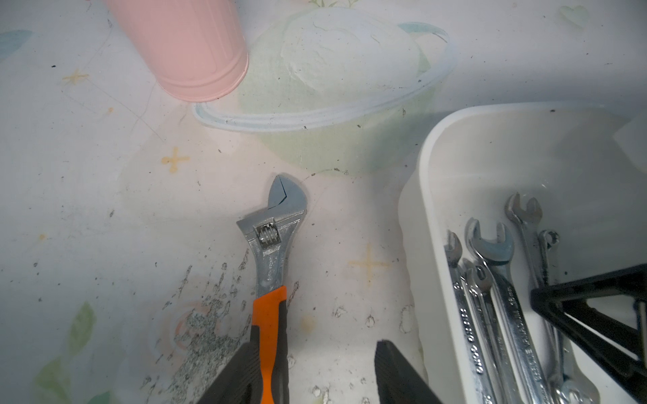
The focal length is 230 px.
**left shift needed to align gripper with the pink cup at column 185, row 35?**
Yes

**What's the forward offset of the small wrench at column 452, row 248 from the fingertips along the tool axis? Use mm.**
About 89 mm

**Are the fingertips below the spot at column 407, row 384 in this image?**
No

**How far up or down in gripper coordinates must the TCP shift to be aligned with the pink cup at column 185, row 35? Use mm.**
Up: 123 mm

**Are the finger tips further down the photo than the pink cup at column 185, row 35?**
Yes

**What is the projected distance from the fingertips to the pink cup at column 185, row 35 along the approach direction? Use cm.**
About 14.0 cm

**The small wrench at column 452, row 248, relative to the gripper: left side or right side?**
Right

